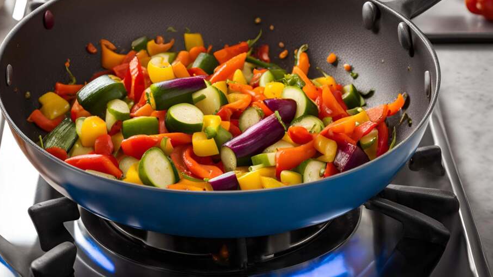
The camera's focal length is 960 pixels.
Q1. Please work out how wide the green zucchini piece located at (100, 94) is. Round it. Spell it out.
A1. three centimetres

Q2. distance from camera to the green zucchini piece located at (100, 94)? Round it. Spell it out.
A2. seventy centimetres

Q3. depth from camera for the red bell pepper strip located at (151, 141)
Round it. Spell it out.
A3. sixty-four centimetres

Q4. What is the distance between the green zucchini piece located at (100, 94) and the red bell pepper strip located at (151, 141), measured point to point? Round it. Spell it out.
A4. eight centimetres

